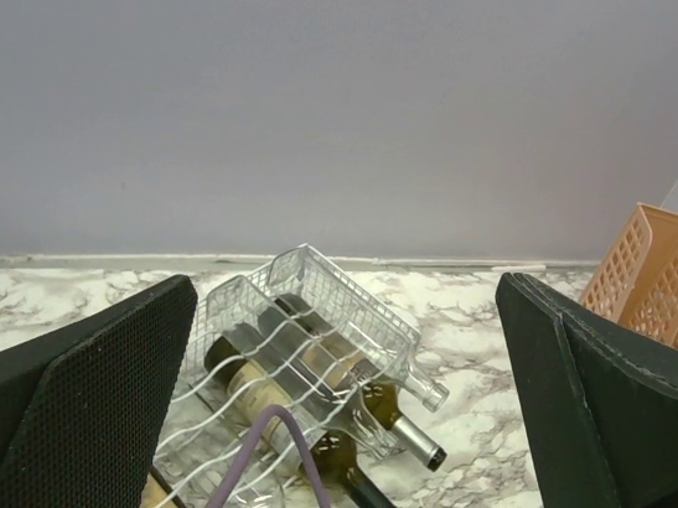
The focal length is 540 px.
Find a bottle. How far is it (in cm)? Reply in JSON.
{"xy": [351, 371], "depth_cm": 64.9}
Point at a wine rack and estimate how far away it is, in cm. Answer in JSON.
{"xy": [205, 424], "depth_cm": 63.2}
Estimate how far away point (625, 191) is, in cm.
101.0
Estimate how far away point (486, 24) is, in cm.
73.9
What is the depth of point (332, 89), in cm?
74.9
